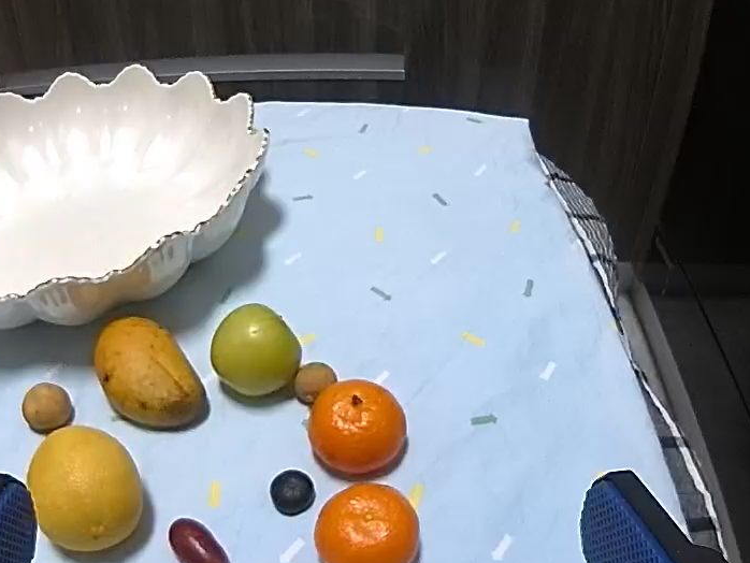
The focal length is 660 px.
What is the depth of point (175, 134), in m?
0.523
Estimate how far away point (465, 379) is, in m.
0.354
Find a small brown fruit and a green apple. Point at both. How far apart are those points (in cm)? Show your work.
Small brown fruit: at (43, 404), depth ≈ 33.4 cm
Green apple: at (253, 350), depth ≈ 33.5 cm
Gap across the image ≈ 11.9 cm
Depth gap = 33.5 − 33.4 = 0.1 cm
Total distance = √(gap across the image² + depth gap²) = √(11.9² + 0.1²) = 11.9 cm
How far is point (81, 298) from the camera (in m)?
0.347
